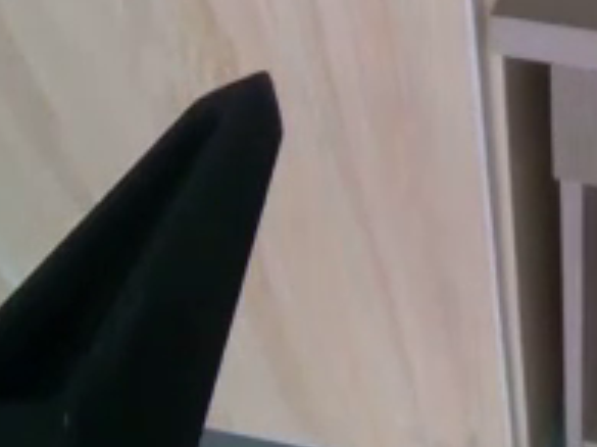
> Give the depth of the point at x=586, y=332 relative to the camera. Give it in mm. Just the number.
796
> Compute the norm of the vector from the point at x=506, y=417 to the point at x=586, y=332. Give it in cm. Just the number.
11.4
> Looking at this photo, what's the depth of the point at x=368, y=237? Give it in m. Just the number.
0.705
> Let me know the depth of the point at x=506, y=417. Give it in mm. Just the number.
860
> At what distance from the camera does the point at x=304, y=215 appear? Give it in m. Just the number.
0.710
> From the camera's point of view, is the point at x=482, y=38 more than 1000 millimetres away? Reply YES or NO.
NO
